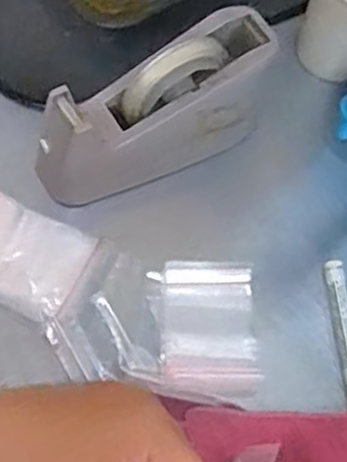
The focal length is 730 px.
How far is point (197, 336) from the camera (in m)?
0.563
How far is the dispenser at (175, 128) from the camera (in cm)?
59.9
